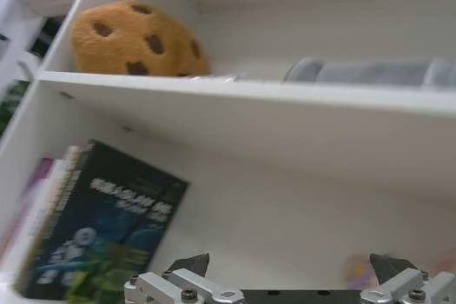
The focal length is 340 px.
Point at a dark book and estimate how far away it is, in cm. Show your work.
Pixel: (109, 223)
Endpoints: (67, 301), (138, 160)
Span in pixels = sqrt((138 - 67)**2 + (301 - 160)**2) = 158 px
Real span ~ 25.4 cm
Depth = focal length * real span / span in pixels = 340 * 25.4 / 158 = 54.7 cm
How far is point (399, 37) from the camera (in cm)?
52.8
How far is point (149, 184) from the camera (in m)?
0.607
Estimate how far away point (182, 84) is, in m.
0.378
